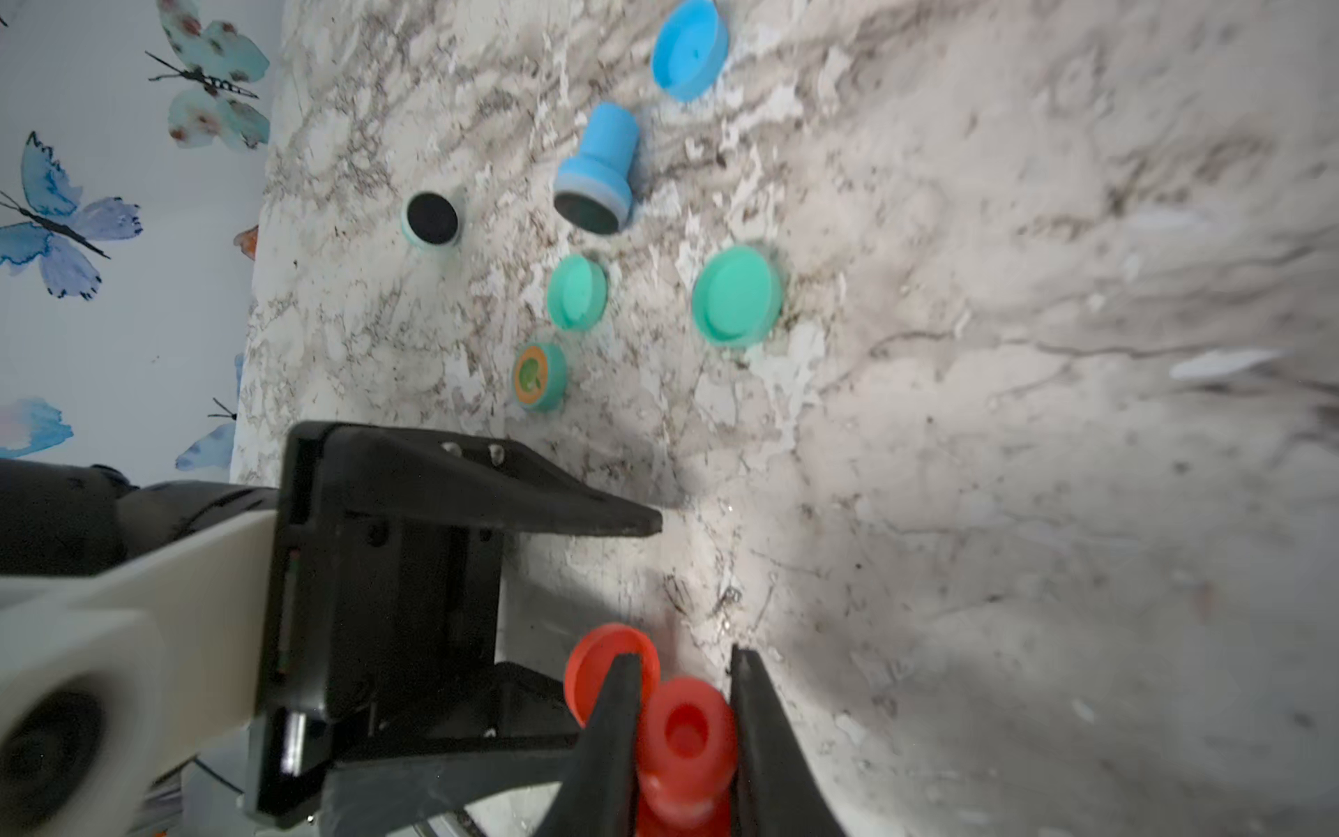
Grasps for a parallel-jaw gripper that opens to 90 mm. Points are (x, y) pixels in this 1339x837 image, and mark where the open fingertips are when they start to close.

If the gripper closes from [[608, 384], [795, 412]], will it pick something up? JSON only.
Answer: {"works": false, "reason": "misses"}

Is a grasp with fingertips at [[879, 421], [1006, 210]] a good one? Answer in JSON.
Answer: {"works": false, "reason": "misses"}

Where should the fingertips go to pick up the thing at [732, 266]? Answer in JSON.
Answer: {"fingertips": [[702, 381], [783, 218]]}

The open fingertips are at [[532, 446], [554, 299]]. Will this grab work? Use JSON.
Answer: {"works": false, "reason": "blocked"}

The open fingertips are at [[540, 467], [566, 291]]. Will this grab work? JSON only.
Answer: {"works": false, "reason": "blocked"}

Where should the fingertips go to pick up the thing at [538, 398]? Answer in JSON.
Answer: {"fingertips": [[506, 405], [587, 347]]}

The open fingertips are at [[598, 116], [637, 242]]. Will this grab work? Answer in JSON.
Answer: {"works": true}

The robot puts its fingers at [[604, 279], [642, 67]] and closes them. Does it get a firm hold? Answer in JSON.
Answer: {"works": true}

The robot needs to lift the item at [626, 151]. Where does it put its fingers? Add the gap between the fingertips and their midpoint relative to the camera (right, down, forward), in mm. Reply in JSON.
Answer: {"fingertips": [[591, 277], [646, 69]], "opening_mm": 68, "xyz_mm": [-19, -79, 165]}

